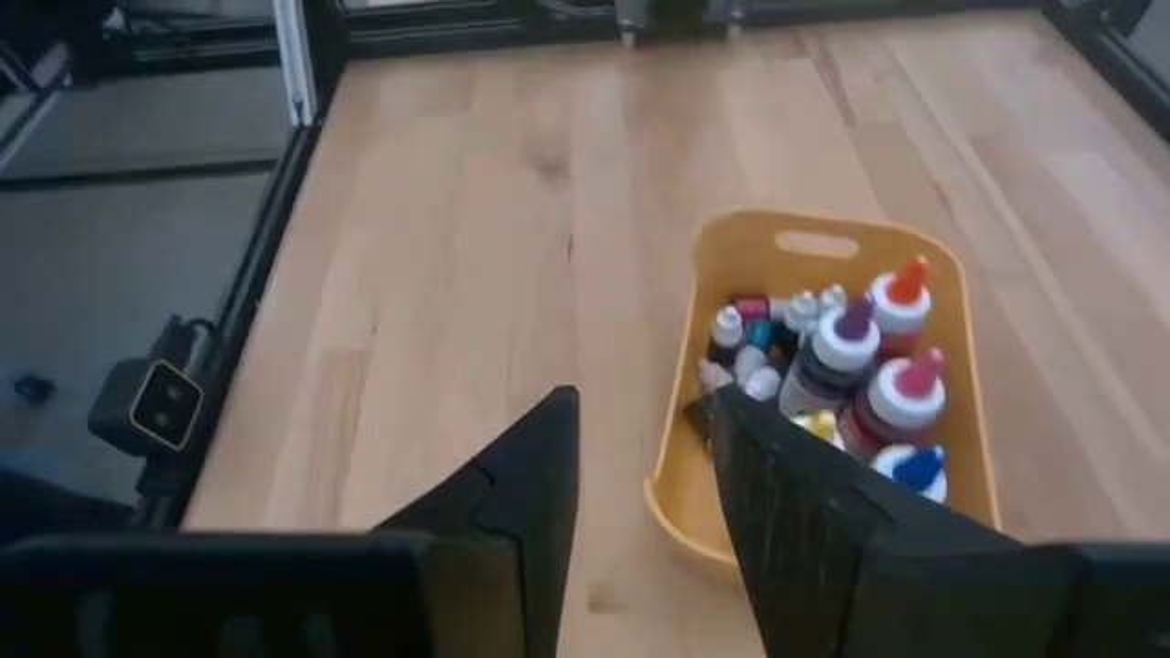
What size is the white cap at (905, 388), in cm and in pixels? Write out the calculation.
True size ≈ 3.0 cm
Endpoints: (903, 359), (908, 428)
Size in the image = sqrt((908 - 903)^2 + (428 - 359)^2) = 69 px
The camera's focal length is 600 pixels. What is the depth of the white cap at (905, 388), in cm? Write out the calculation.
Depth = focal length * true size / size in the image = 600 * 3.0 / 69 = 26.1 cm
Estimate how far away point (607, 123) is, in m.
0.533
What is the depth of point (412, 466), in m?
0.353
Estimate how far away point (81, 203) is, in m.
1.857
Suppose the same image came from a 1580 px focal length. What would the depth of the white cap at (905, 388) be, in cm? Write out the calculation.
Depth = focal length * true size / size in the image = 1580 * 3.0 / 69 = 68.7 cm
